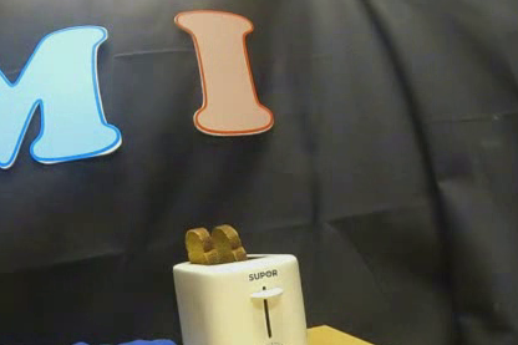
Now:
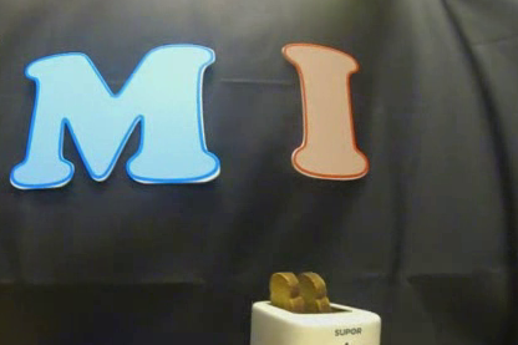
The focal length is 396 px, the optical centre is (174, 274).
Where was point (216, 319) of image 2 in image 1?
[140, 288]
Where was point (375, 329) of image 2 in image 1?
[292, 270]
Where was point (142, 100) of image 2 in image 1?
[39, 85]
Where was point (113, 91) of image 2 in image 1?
[11, 80]
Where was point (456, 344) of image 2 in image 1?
[393, 283]
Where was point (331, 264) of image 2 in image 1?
[249, 218]
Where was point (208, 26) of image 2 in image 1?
[101, 7]
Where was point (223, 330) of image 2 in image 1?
[150, 298]
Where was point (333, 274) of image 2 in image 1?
[250, 226]
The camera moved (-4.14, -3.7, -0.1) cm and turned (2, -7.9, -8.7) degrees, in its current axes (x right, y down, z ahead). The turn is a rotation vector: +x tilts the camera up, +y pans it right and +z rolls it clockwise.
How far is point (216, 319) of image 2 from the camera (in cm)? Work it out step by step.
Match in image 1: (140, 288)
Lens distortion: too large to triangulate
Depth ≈ 66.7 cm
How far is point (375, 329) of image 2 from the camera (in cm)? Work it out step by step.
Match in image 1: (292, 270)
Lens distortion: too large to triangulate
Depth ≈ 42.1 cm
